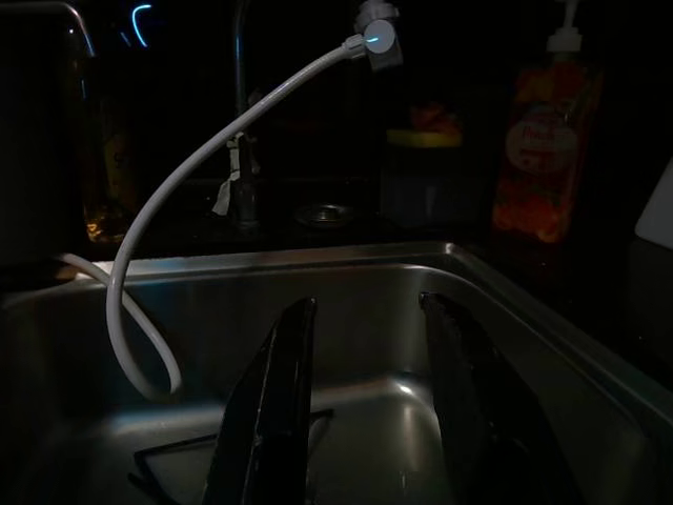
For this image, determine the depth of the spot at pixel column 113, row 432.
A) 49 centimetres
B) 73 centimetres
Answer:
A
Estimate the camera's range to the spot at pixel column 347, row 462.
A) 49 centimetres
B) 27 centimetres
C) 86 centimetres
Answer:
A
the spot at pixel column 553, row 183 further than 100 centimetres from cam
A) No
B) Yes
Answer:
A
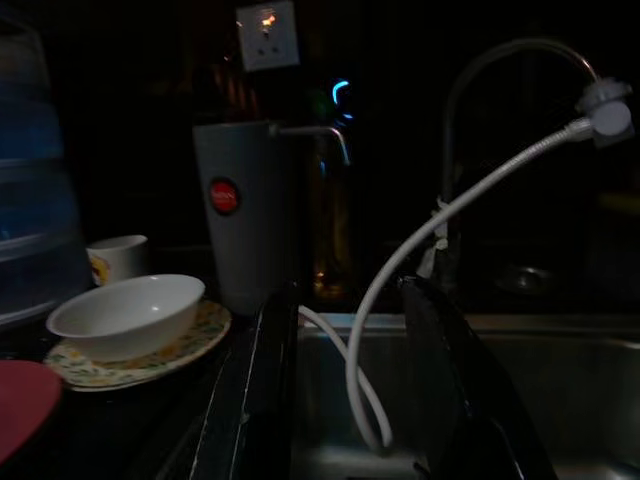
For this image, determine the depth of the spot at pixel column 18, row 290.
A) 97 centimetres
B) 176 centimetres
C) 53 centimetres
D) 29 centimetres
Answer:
C
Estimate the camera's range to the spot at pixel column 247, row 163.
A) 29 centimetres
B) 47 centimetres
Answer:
B
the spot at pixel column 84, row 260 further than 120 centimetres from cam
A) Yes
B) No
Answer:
B
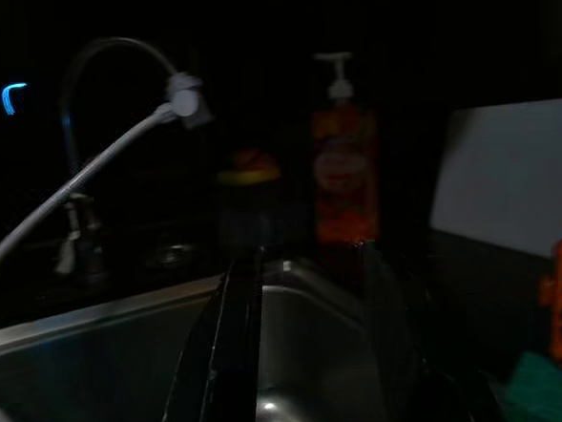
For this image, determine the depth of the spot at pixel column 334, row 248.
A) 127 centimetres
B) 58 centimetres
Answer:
B
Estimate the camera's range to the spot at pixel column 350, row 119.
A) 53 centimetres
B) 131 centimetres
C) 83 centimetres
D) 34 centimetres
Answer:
A
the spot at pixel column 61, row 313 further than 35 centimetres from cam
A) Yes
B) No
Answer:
A
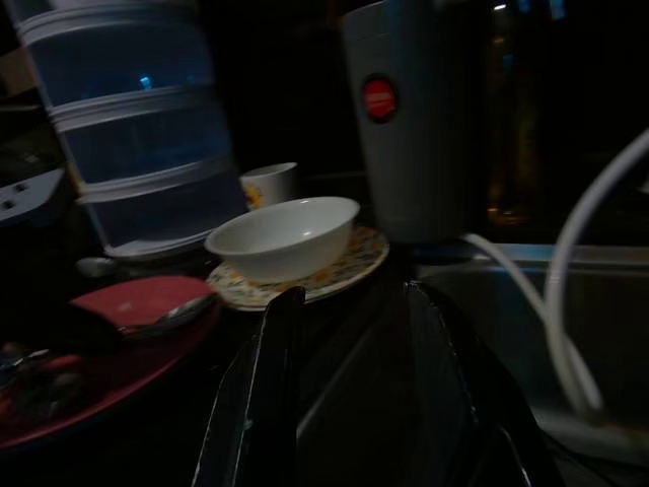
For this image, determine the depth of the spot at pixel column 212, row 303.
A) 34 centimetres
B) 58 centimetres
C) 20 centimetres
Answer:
A
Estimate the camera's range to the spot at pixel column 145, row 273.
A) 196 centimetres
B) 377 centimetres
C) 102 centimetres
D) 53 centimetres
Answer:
D
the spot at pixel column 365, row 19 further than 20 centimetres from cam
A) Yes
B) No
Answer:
A
